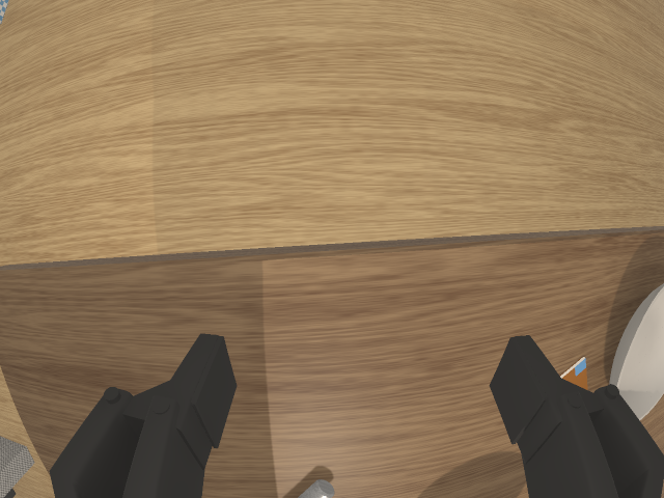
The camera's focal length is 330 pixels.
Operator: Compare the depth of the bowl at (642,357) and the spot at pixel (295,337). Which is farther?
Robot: The bowl at (642,357)
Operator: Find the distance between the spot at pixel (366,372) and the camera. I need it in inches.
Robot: Roughly 5.4 inches
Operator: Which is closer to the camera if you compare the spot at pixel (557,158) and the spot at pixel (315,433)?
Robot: The spot at pixel (315,433)
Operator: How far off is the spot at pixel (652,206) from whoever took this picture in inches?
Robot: Roughly 38.3 inches
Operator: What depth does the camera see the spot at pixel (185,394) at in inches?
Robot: Roughly 2.7 inches
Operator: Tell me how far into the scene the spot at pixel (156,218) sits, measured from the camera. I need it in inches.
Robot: Roughly 31.9 inches
